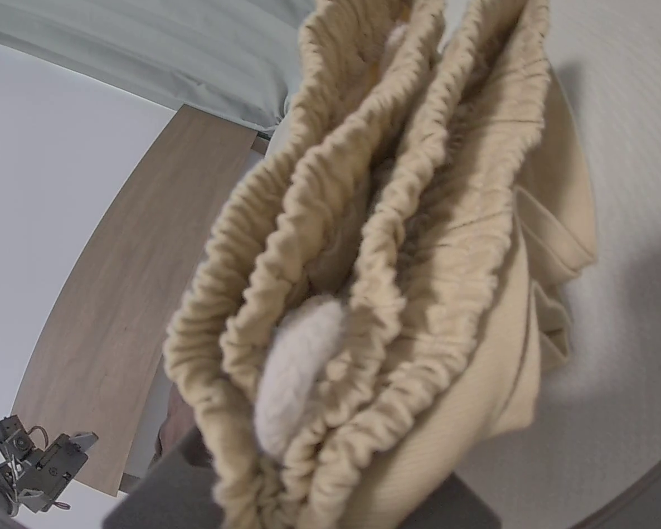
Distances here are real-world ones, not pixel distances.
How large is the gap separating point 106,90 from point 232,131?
0.701 meters

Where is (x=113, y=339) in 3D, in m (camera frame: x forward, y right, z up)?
(0.745, -0.653, -0.259)

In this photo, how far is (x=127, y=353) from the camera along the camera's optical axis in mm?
755

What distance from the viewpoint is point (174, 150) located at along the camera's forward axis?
1.014 metres

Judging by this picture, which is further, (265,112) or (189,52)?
(265,112)

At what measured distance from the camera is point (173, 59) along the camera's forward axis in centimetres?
90.0

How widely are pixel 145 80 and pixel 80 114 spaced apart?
346mm

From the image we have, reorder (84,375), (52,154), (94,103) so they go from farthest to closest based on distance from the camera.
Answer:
(94,103) > (52,154) > (84,375)

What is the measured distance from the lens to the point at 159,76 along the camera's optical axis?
0.965 m

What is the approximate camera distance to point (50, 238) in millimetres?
741

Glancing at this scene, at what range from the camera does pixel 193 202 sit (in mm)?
995

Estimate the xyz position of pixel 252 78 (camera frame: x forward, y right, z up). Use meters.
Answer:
(0.984, -0.307, 0.747)

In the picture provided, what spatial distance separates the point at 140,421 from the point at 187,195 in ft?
2.595

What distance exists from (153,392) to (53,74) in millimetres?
1545

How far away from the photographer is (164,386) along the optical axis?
0.783 m

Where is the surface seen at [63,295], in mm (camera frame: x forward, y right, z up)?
(703, -841, -140)

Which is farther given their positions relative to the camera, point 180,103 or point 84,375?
point 180,103

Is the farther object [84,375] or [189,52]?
[189,52]

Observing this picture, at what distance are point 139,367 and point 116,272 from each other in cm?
31.6

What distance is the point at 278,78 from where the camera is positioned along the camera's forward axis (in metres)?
0.976

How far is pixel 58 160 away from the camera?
807 mm

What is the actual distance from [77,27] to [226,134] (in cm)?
88.1

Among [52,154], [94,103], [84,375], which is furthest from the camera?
[94,103]
